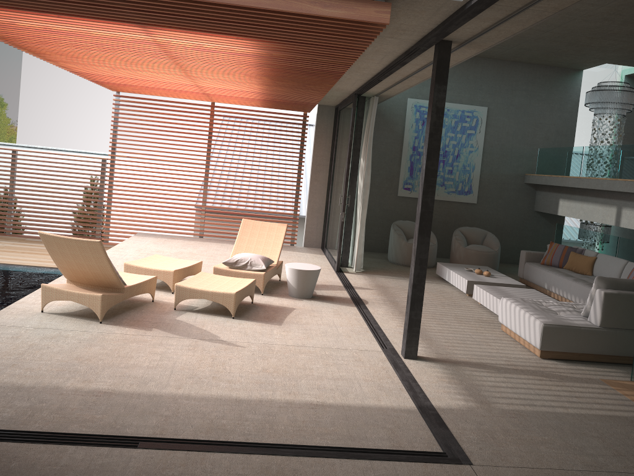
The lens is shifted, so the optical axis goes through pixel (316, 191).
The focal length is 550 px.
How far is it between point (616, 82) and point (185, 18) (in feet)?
32.5

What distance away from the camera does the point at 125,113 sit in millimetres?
10990

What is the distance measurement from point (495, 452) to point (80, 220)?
9.63 meters

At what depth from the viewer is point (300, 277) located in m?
6.97

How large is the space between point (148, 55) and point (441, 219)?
7.40 m

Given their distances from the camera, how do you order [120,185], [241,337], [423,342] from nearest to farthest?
1. [241,337]
2. [423,342]
3. [120,185]

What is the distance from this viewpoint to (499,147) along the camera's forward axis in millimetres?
11672

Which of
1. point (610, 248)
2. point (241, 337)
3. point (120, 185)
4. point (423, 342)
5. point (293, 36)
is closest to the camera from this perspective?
point (293, 36)

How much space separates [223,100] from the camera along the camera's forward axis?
10483mm

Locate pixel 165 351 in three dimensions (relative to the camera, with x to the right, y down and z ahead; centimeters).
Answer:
(-131, 138, 472)

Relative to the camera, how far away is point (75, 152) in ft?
63.3

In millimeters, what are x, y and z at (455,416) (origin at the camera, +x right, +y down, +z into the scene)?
(1005, 1626, 3974)

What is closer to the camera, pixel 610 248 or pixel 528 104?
pixel 610 248

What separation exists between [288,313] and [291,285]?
0.79 metres

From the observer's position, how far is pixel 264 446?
3287 millimetres

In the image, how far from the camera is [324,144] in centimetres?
1133

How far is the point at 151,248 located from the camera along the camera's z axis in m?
9.48

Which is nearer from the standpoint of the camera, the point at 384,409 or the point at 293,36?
the point at 384,409

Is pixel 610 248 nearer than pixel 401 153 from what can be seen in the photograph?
Yes

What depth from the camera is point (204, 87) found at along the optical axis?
870 centimetres

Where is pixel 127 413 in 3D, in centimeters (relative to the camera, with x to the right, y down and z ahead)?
(-124, 144, 357)

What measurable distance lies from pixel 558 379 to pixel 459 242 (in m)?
5.53

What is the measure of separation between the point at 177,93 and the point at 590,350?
780 centimetres
